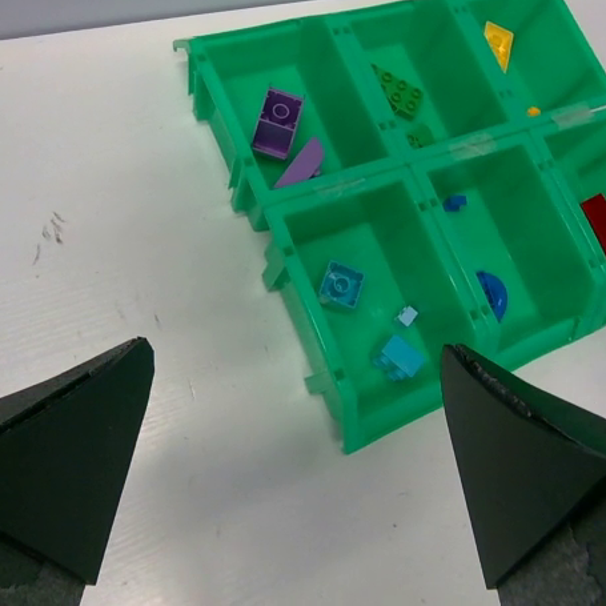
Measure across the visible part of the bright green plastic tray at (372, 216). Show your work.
Physical size ≈ 34.3 cm
Edge pixels: (353, 12), (526, 360)
Size in pixels = √((526 - 353)² + (360 - 12)²) = 389 px
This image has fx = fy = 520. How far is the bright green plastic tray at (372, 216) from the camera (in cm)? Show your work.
Distance from the camera = focal length · physical size / size in pixels = 520 · 34.3 / 389 = 45.9 cm
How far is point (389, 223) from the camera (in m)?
0.43
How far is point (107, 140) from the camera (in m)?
0.43
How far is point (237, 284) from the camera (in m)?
0.42
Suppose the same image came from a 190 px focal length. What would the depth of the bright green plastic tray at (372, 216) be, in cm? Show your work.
Distance from the camera = focal length · physical size / size in pixels = 190 · 34.3 / 389 = 16.8 cm
